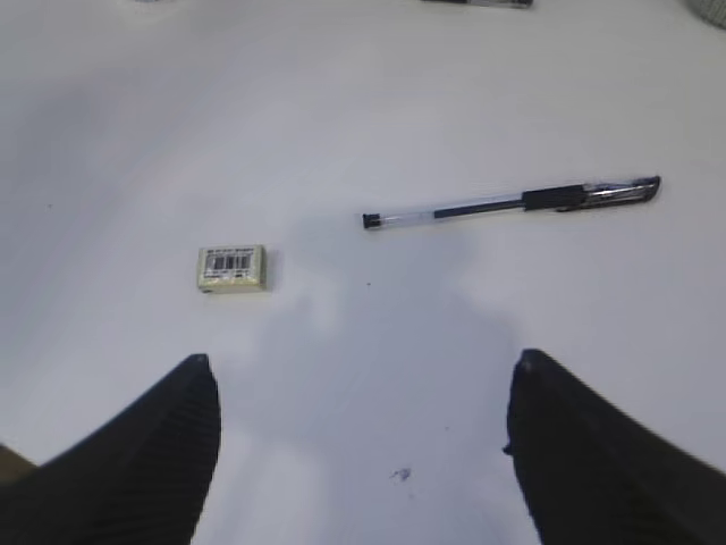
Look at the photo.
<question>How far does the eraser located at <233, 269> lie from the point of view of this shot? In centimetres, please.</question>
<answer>About 27.5 centimeters</answer>
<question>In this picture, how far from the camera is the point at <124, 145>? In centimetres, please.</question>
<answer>About 32.6 centimeters</answer>
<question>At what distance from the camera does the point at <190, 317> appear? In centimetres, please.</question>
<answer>About 28.1 centimeters</answer>
